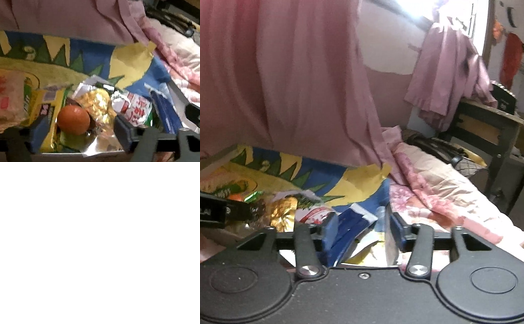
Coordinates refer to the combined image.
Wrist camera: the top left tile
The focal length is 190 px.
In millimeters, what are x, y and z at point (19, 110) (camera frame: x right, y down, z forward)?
(-71, 27, 153)

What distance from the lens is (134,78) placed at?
0.36m

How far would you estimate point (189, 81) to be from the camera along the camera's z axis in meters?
0.41

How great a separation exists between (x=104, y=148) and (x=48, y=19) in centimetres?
35.8

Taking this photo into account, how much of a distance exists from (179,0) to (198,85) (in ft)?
1.90

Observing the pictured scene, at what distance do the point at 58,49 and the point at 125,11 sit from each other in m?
0.24

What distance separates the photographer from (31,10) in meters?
0.40

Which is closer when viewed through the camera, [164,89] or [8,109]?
[8,109]

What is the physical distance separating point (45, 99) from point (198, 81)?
345mm

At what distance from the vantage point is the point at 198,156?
6.7cm

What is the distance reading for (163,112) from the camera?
0.791ft

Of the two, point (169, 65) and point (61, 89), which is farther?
point (169, 65)

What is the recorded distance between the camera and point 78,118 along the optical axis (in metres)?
0.18

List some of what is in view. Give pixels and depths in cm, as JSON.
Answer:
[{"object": "small round orange fruit", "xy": [74, 120], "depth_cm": 18.0}, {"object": "crinkled gold foil wrapper", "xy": [100, 107], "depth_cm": 24.3}]

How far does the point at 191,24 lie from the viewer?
23.26 inches

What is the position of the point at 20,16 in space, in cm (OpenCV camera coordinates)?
(-18.3, -15.2, 38.9)

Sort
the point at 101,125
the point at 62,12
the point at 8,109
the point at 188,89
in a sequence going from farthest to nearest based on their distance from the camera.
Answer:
the point at 62,12 > the point at 188,89 > the point at 101,125 > the point at 8,109

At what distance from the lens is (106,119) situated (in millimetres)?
228
